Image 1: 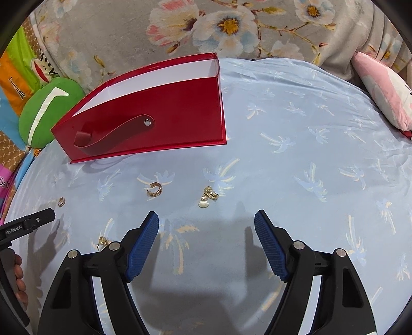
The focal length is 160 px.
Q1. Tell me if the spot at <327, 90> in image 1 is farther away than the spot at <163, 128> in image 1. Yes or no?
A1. Yes

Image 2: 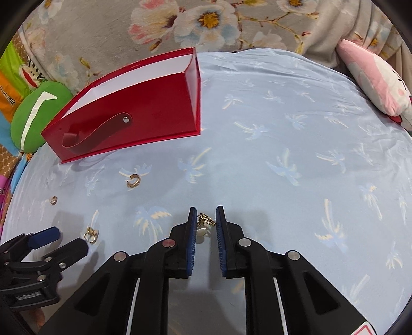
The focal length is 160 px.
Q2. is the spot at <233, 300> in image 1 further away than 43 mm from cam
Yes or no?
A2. Yes

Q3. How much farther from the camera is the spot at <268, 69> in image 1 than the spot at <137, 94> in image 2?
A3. 189 mm

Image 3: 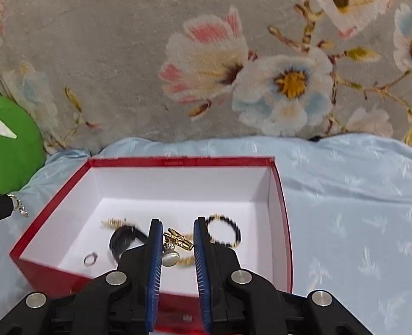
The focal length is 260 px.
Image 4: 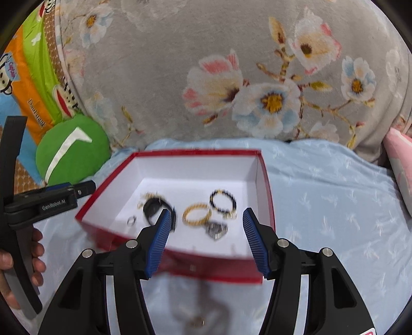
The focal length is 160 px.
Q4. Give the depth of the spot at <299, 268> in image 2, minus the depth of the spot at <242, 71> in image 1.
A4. -312 mm

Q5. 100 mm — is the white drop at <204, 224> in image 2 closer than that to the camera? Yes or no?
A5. No

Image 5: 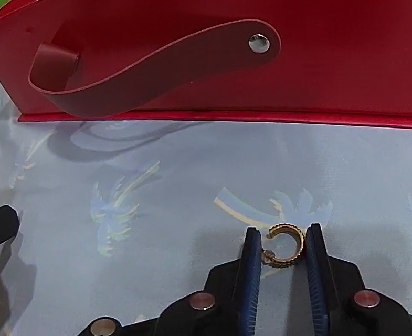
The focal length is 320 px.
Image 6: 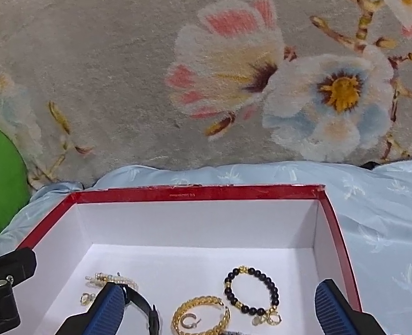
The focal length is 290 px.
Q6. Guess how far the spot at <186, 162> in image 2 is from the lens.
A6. 191 mm

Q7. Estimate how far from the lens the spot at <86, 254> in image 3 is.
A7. 363 mm

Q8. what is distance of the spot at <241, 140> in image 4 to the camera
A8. 466 mm

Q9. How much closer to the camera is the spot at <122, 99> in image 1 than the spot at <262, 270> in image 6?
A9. 155 mm

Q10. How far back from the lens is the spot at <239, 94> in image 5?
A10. 168 mm

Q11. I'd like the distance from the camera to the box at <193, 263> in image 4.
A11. 175 mm

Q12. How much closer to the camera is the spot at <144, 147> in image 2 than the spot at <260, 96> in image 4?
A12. 173 mm

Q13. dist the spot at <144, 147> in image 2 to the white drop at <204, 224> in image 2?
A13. 151 mm

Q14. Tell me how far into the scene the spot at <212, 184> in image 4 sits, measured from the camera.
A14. 392 mm

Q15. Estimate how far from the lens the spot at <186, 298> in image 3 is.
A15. 212 mm

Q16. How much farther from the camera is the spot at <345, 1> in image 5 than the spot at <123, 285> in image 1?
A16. 60 mm

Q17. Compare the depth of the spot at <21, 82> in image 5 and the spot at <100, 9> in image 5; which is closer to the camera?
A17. The spot at <100, 9> in image 5

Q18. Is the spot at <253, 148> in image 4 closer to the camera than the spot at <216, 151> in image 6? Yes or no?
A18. Yes

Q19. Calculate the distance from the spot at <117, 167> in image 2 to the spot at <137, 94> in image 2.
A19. 106 mm

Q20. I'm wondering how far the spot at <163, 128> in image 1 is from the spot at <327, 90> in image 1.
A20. 453 mm

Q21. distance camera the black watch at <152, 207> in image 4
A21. 310 mm

